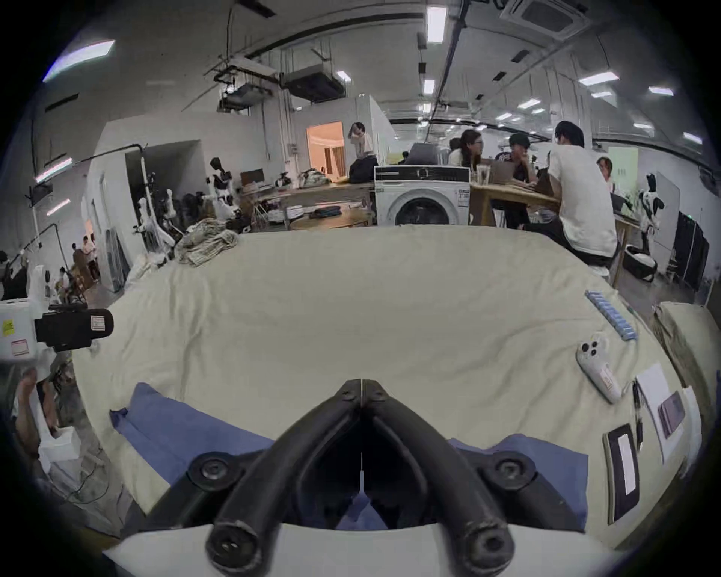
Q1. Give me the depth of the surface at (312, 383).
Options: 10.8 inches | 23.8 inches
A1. 10.8 inches

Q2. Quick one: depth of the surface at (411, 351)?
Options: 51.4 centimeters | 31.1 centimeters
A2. 31.1 centimeters

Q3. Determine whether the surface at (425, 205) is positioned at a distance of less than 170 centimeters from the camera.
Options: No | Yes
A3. Yes

